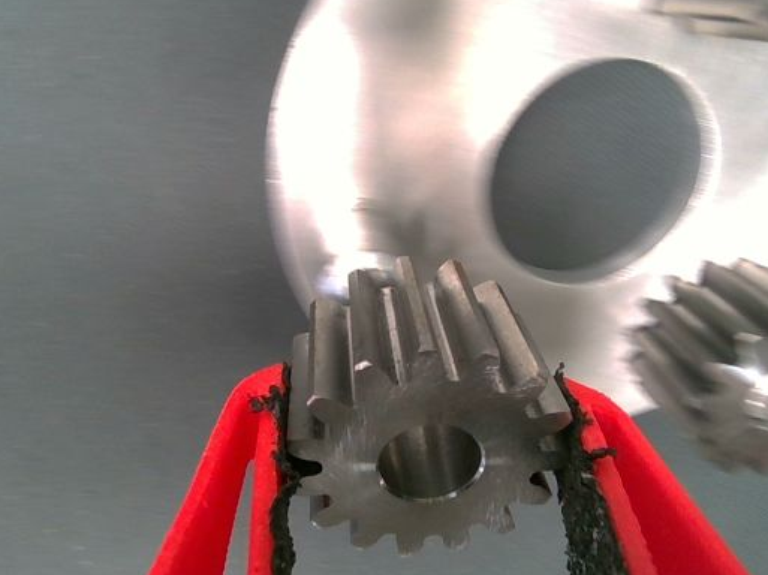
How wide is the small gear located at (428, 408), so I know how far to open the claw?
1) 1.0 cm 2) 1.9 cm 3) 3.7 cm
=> 3
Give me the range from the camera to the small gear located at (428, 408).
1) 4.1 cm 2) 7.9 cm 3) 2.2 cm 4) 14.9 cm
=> 2
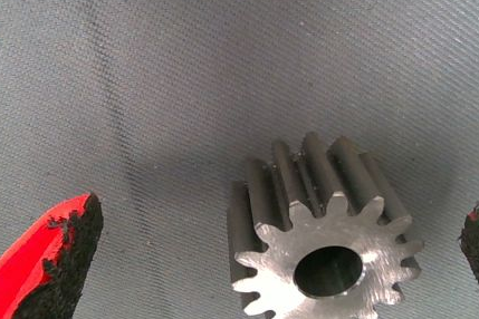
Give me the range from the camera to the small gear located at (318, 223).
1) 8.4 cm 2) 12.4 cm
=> 1
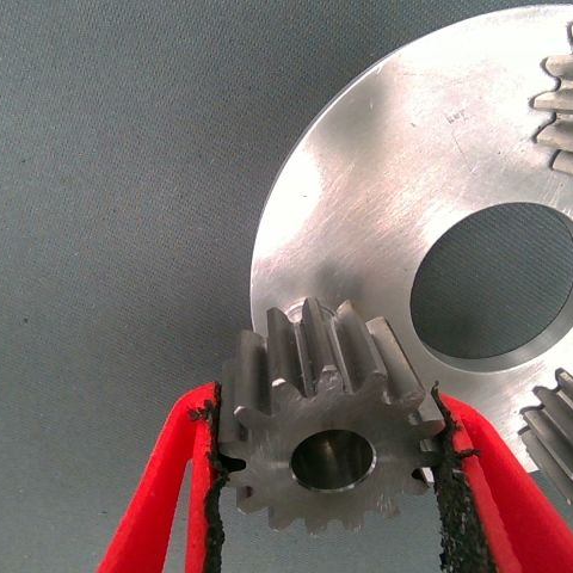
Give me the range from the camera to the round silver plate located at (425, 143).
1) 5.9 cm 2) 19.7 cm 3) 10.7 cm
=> 3
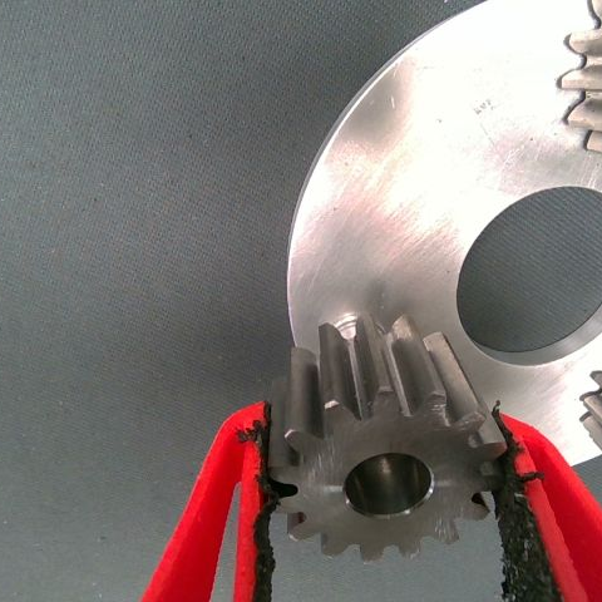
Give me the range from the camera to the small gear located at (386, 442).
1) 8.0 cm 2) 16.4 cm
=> 1
